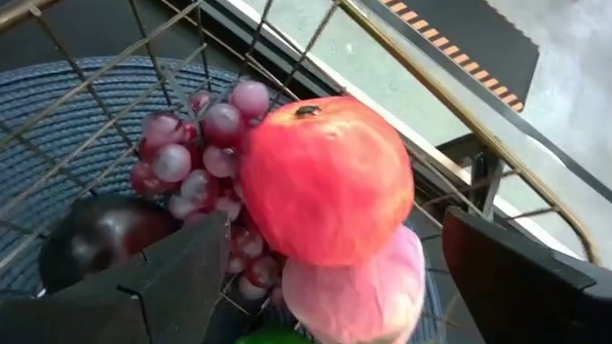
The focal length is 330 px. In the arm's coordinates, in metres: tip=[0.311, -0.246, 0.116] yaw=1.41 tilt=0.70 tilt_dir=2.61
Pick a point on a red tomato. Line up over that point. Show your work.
Red tomato: at (327, 181)
Going straight down, the gripper lands at: (328, 230)
Offset right in the image ~ -0.003 m
Offset up in the image ~ 0.017 m
Image right, in the arm's axes = (cos(yaw), sin(yaw)) = (cos(1.41), sin(1.41)) = (0.160, 0.987)
Image up, in the arm's axes = (-sin(yaw), cos(yaw)) = (-0.987, 0.160)
Move = offset right * image right + offset up * image up = -0.003 * (0.160, 0.987) + 0.017 * (-0.987, 0.160) = (-0.017, 0.000) m
Goal = tip + move = (0.311, -0.246) + (-0.017, 0.000) = (0.294, -0.246) m
Length of the move = sqrt((-0.017)**2 + 0.000**2) = 0.017 m
Lined up before the move (within 0.02 m)? 0.017 < 0.02, so yes
